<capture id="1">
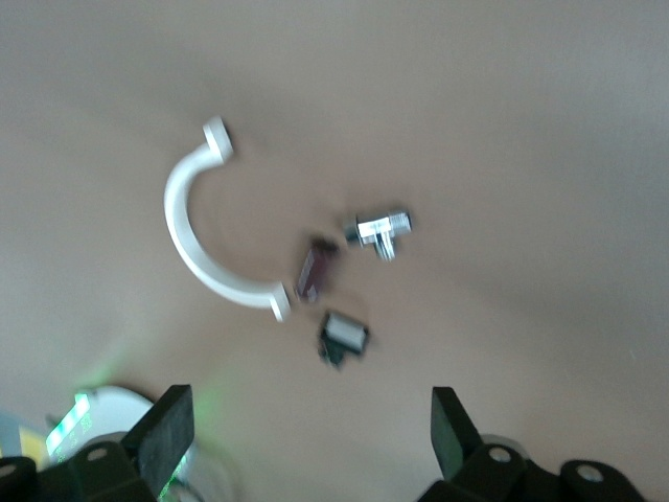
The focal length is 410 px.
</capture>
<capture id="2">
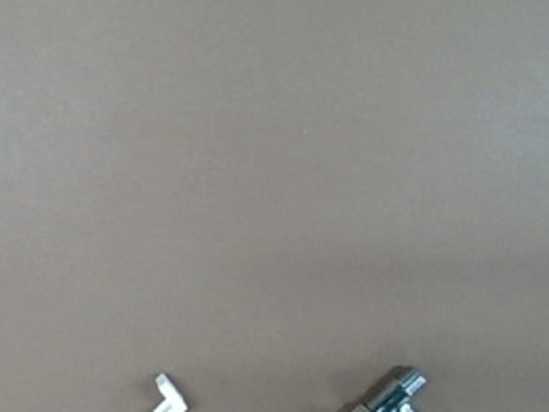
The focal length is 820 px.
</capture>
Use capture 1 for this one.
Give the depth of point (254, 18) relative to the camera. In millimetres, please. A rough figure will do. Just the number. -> 310
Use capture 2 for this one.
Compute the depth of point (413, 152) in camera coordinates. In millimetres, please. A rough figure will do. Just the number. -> 608
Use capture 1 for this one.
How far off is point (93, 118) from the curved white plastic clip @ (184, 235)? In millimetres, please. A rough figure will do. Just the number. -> 138
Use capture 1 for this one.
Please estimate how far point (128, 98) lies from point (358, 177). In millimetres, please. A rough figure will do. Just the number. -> 223
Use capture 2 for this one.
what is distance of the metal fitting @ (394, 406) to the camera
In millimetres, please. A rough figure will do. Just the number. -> 591
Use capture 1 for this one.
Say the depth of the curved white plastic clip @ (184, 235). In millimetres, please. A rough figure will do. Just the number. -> 415
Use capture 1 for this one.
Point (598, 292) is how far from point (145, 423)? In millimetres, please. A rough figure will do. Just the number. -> 371
